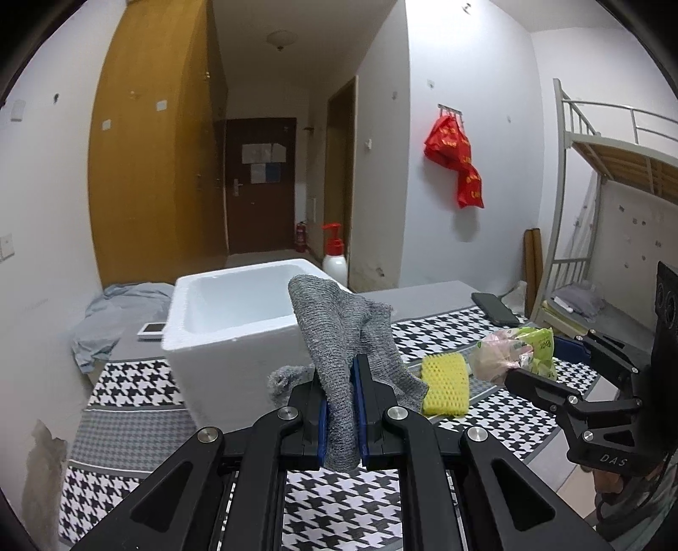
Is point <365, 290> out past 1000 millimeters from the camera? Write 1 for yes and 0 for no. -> 1
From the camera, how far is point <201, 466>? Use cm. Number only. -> 5.2
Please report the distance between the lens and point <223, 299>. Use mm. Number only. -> 313
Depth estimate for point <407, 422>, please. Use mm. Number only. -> 73
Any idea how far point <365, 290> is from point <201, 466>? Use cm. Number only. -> 203.7
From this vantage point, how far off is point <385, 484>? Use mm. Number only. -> 213
